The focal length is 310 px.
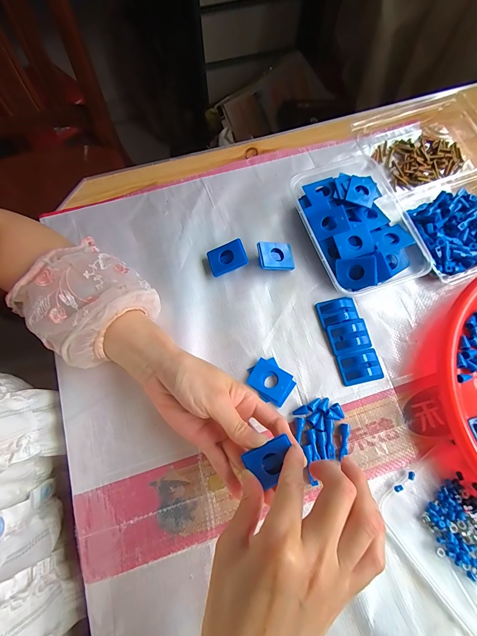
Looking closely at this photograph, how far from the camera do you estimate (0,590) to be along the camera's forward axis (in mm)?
239

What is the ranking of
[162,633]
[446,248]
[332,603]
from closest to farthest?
1. [332,603]
2. [162,633]
3. [446,248]

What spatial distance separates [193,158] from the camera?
419 mm

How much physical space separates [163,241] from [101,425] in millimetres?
219

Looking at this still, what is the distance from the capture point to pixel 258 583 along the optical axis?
17.3 cm

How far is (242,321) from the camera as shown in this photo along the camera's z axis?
351 millimetres

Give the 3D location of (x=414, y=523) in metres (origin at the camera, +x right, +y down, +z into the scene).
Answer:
(0.167, 0.196, 0.292)

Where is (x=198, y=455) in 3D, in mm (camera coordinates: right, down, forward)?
(-41, 139, 309)

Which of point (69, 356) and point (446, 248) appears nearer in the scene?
point (69, 356)

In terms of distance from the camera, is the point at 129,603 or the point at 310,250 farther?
the point at 310,250

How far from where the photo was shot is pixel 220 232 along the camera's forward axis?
0.387 meters

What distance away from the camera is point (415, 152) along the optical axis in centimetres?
41.7

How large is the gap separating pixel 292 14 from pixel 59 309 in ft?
3.646

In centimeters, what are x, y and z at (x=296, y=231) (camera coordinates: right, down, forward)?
(7.4, -11.0, 38.8)

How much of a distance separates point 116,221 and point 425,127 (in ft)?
1.474

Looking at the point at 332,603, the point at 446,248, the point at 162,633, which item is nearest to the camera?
the point at 332,603

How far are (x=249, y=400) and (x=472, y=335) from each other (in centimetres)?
25.9

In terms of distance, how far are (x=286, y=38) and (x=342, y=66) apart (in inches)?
7.59

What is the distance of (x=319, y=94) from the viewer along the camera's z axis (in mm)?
1032

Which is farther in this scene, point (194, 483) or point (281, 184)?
point (281, 184)

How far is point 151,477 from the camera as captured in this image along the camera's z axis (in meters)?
0.303

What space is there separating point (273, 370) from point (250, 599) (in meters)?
0.191

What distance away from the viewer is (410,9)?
607 mm
